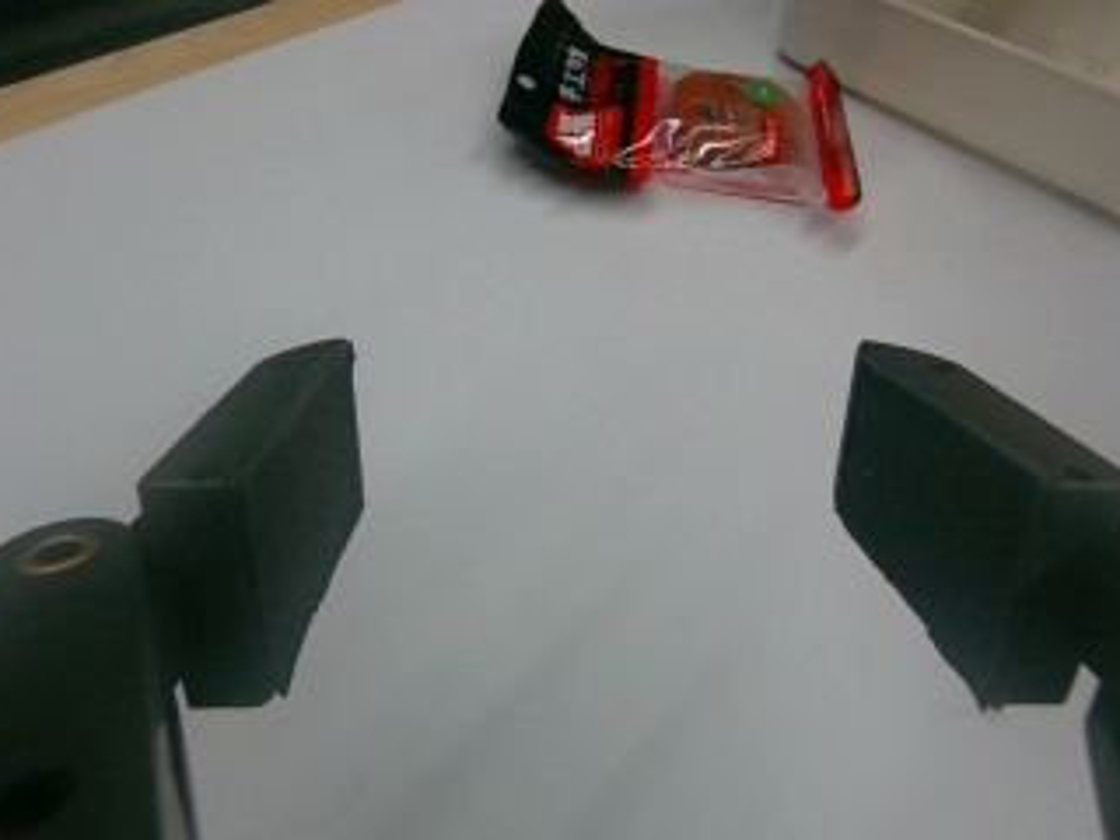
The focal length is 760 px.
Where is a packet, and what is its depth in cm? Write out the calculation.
Pixel: (635, 117)
Edges: (511, 74), (852, 154)
Size in the image = √((852 − 511)² + (154 − 74)²) = 350 px
Physical size ≈ 15.1 cm
Distance = focal length × physical size ÷ size in the image = 760 × 15.1 ÷ 350 = 32.8 cm
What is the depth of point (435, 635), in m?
0.198
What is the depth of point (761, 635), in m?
0.206
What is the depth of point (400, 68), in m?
0.366
